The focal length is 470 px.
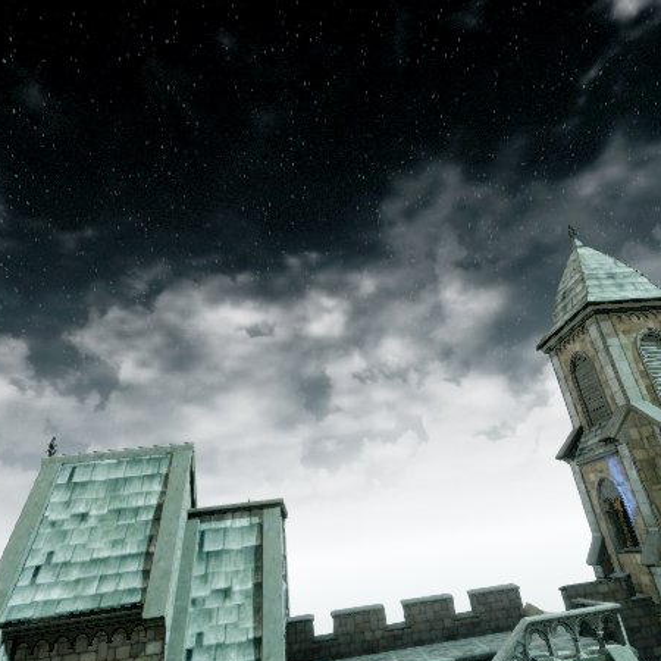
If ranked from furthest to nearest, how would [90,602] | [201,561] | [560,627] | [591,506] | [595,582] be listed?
[591,506], [560,627], [595,582], [201,561], [90,602]

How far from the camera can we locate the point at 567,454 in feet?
77.0

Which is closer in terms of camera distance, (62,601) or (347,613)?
(62,601)

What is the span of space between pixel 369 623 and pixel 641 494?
12883 millimetres

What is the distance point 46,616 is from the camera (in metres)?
15.0

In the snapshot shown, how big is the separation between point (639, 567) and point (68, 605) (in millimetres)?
21452

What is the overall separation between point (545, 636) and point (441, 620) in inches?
255

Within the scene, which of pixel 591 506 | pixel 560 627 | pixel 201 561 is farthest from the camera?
pixel 591 506

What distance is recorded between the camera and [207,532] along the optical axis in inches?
725

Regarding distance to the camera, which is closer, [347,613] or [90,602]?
[90,602]

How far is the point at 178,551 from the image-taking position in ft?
56.8

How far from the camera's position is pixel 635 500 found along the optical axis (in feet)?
64.0

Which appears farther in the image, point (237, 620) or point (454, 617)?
point (454, 617)

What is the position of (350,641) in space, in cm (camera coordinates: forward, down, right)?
(2119, 1344, 97)

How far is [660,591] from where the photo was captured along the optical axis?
58.6 feet

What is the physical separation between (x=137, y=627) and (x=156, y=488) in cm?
440

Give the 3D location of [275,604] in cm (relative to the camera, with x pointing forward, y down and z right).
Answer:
(1642, 914, -175)

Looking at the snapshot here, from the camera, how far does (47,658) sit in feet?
49.4

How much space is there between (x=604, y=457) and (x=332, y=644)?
47.8 feet

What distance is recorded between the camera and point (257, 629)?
52.6 feet

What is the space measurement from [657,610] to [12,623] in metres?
22.8

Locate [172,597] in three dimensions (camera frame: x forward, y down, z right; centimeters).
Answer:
(1638, 876, -511)

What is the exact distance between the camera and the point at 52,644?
15.2m
